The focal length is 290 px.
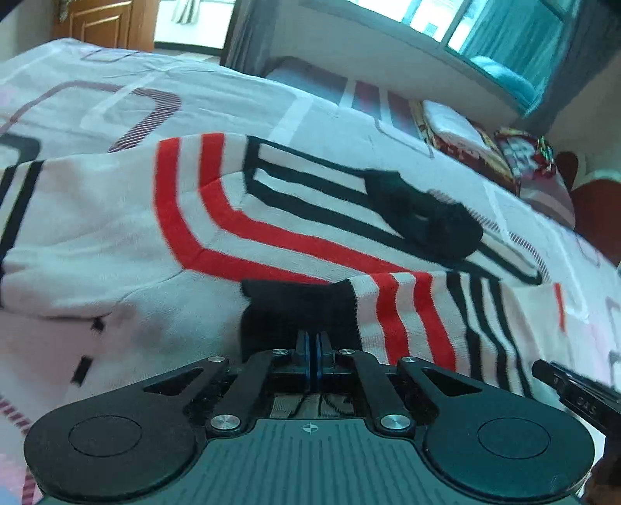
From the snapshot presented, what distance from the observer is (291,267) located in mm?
186

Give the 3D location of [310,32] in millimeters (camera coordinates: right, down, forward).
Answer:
(-3, -1369, 1285)

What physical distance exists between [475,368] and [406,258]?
0.105 m

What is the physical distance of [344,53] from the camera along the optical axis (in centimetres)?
137.0

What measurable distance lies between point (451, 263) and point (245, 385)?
232 millimetres

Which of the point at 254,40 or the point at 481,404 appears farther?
the point at 254,40

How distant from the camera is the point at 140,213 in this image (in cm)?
17.0

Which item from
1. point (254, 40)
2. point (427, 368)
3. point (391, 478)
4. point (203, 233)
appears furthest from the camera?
point (254, 40)

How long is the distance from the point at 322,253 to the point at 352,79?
1.707 meters

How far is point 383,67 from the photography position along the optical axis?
55.22 inches

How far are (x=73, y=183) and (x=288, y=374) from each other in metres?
0.224

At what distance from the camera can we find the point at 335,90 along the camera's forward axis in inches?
49.12

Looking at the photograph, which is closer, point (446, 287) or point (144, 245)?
point (144, 245)

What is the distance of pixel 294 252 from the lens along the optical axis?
0.194 m

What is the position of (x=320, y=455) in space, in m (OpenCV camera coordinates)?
(0.002, 0.038, 0.050)

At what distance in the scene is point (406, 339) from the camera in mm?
174

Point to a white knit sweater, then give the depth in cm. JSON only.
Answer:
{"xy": [116, 232], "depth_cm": 15.7}

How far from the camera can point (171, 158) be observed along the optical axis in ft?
0.641
